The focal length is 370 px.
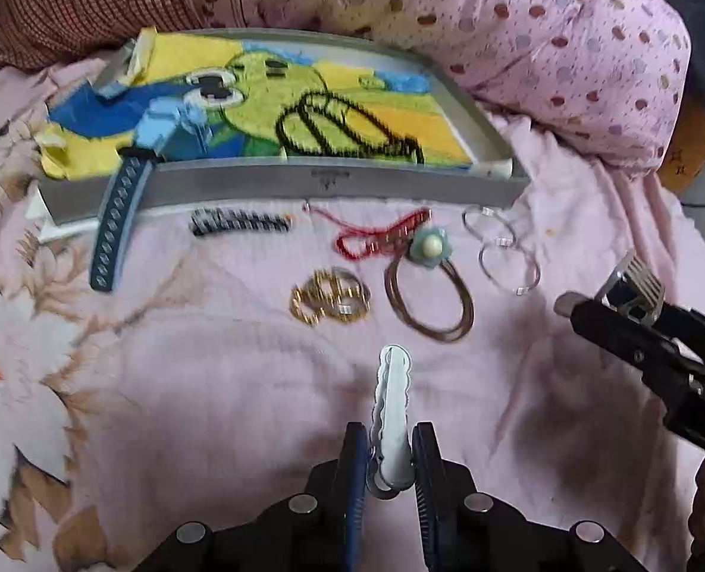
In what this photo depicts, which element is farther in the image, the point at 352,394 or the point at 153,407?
the point at 352,394

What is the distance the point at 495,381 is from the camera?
0.567ft

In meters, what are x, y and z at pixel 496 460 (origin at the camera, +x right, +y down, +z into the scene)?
(0.066, 0.079, 0.145)

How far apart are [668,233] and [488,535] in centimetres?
47.2

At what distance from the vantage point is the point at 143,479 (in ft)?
0.355

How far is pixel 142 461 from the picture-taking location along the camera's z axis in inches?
4.41

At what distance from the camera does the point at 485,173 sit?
24.1 cm

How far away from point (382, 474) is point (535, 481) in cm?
9.7

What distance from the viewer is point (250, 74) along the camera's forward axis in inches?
12.38

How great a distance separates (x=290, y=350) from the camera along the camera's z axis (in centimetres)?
15.7

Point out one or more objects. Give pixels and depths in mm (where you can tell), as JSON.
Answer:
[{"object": "flower bead", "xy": [431, 289], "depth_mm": 203}, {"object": "blue watch strap", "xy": [118, 224], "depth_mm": 159}, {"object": "black comb clip", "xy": [240, 221], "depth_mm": 201}, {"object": "grey box", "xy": [300, 179], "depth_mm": 212}, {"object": "red cord", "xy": [377, 236]}, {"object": "white scalloped hair clip", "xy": [393, 402], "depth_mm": 117}]

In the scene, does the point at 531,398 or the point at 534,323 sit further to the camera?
the point at 534,323

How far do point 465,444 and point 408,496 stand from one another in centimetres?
3.8

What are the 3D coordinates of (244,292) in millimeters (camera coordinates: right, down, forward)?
(-52, 2, 170)

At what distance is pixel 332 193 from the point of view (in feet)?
0.754

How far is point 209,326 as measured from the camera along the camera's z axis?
0.503ft

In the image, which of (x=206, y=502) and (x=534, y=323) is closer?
(x=206, y=502)

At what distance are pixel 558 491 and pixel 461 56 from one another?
432mm
